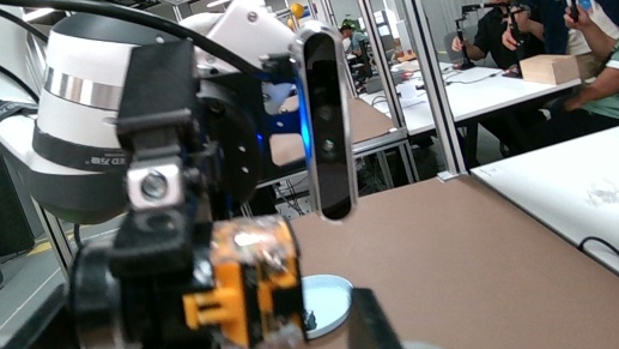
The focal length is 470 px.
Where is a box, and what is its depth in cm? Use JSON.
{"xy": [552, 70], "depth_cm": 190.4}
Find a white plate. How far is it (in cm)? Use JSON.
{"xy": [326, 292], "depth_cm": 88.7}
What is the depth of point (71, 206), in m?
0.293
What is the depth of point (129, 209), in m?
0.148
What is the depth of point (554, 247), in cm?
80.0
